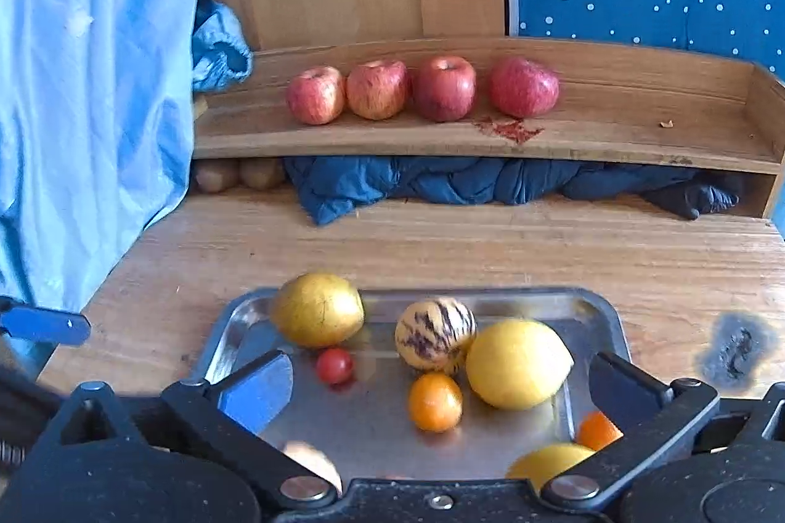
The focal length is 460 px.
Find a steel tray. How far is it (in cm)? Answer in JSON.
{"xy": [605, 322], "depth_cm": 32.7}
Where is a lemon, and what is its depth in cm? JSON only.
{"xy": [516, 363], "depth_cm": 26.4}
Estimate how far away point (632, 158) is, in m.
0.41
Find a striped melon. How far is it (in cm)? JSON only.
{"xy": [435, 334], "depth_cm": 28.1}
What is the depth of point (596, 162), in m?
0.44
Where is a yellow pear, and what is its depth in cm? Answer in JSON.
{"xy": [318, 310], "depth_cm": 30.1}
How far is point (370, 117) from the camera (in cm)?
45.8
